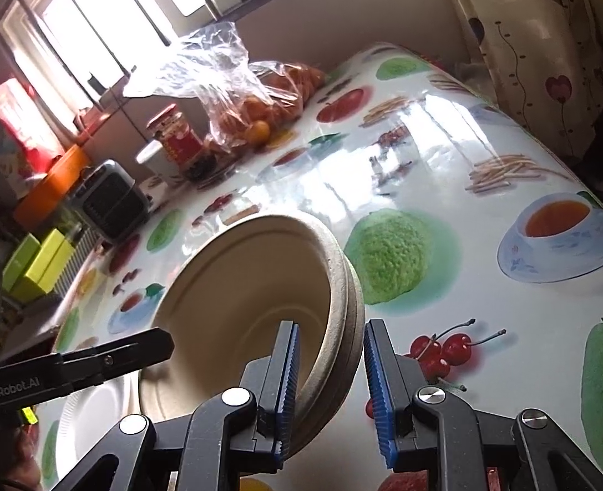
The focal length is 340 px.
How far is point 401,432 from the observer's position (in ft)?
0.230

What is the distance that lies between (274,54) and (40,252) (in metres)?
0.706

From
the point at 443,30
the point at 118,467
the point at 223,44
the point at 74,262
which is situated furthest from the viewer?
the point at 74,262

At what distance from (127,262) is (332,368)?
1.645 ft

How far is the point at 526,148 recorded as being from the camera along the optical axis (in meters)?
0.226

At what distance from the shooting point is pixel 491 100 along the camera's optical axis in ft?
1.682

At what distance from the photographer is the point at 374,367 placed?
3.70 inches

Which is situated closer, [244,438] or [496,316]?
[244,438]

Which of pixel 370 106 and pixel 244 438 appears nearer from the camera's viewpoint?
pixel 244 438

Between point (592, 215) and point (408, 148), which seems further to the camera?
point (408, 148)

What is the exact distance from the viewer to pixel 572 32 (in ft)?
0.956

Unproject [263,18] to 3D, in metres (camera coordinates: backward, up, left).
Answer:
(-0.611, 0.482, 0.091)

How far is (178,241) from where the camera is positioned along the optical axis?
1.480 ft

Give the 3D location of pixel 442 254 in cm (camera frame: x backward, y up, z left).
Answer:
(-21.4, -0.6, -9.4)

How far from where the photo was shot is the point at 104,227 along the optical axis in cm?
56.1

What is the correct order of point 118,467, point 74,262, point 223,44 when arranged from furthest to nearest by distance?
point 74,262
point 223,44
point 118,467

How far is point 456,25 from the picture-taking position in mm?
583

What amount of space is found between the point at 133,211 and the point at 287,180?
0.358 metres

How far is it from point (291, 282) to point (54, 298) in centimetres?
73.5

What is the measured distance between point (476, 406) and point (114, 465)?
158 mm

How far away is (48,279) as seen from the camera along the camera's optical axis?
2.107 feet

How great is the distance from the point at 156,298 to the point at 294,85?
0.397 meters

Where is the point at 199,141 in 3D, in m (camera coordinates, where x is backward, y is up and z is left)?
(-0.557, 0.179, 0.180)
